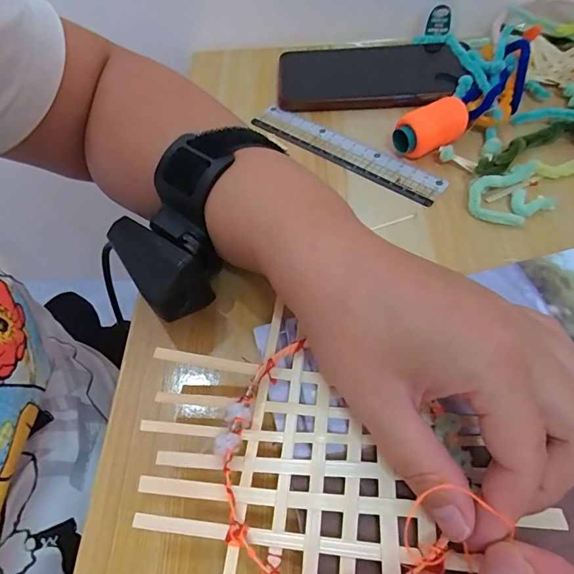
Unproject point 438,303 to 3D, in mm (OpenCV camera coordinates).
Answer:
(53, 6, 144)

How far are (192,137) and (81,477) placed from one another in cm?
19.9

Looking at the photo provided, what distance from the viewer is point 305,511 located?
17.0 cm

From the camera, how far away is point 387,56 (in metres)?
0.371

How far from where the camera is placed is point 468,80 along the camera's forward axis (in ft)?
1.046

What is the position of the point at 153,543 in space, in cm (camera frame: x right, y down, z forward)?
(-5.7, 10.9, 17.6)

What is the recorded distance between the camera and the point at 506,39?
0.349 m

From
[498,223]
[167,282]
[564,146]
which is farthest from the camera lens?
[564,146]

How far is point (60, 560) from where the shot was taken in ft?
0.692

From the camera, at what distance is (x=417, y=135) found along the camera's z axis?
0.947 feet

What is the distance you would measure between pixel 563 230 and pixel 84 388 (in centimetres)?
32.4

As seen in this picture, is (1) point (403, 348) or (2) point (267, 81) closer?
(1) point (403, 348)

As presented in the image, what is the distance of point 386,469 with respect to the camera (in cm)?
17.8

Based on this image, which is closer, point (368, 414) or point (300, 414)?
point (368, 414)

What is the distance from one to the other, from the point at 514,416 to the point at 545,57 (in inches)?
14.03

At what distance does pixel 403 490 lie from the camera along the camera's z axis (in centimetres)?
17.5

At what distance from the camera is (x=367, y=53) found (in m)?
0.372

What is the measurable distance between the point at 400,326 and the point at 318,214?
6.2cm

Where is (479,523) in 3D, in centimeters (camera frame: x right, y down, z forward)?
(6.9, 8.5, 14.9)

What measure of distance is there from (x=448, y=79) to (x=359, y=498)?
1.128 feet

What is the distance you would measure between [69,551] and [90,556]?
0.055 meters

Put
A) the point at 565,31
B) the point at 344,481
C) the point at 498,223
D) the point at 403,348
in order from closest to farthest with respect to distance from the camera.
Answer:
1. the point at 403,348
2. the point at 344,481
3. the point at 498,223
4. the point at 565,31
